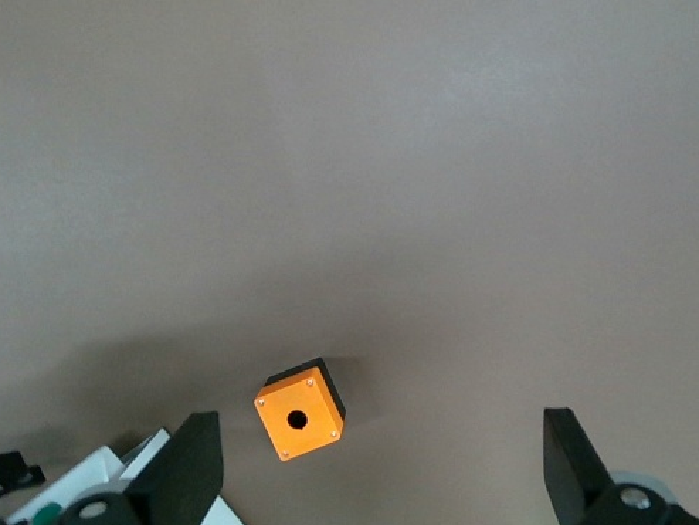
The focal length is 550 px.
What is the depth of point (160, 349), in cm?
64.8
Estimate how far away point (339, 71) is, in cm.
61.5
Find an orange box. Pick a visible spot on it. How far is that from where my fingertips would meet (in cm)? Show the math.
Where the fingertips would meet: at (382, 417), depth ≈ 16.4 cm
Orange box: at (299, 407), depth ≈ 59.7 cm
Forward = object depth − fingertip depth = 59.7 − 16.4 = 43.3 cm
Right of the fingertips ≈ -11.9 cm
Down from the fingertips ≈ 14.7 cm
Total distance = √(forward² + right² + down²) = √(43.3² + (-11.9)² + 14.7²) = 47.3 cm
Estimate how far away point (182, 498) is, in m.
0.124
